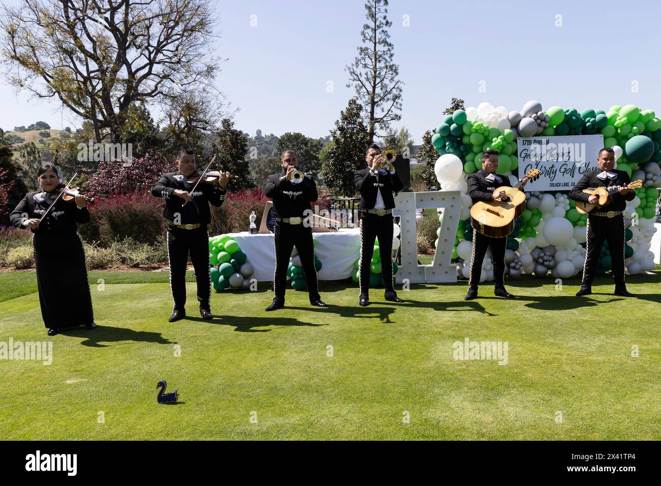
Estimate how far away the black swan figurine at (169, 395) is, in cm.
362.9
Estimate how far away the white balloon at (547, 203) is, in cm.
832.8
